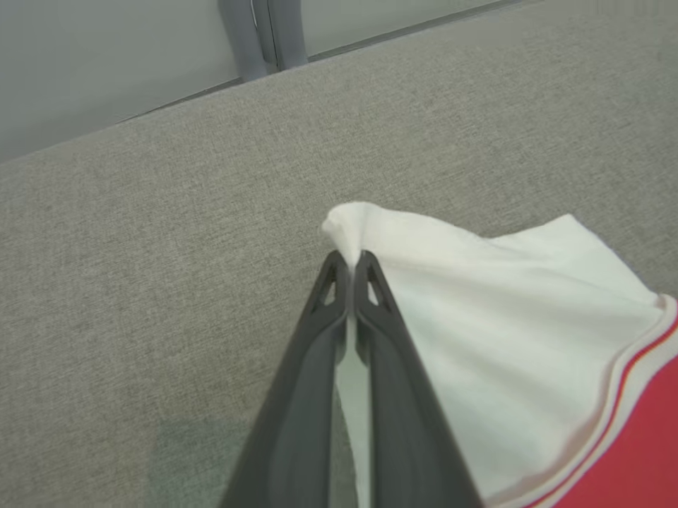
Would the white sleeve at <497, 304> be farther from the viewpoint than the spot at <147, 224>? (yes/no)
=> no
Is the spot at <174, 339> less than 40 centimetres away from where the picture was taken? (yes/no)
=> yes
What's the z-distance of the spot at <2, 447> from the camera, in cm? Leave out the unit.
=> 14.2
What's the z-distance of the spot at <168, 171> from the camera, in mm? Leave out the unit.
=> 188
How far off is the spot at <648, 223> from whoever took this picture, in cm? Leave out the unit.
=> 18.4
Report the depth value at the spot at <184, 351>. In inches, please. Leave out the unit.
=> 6.1
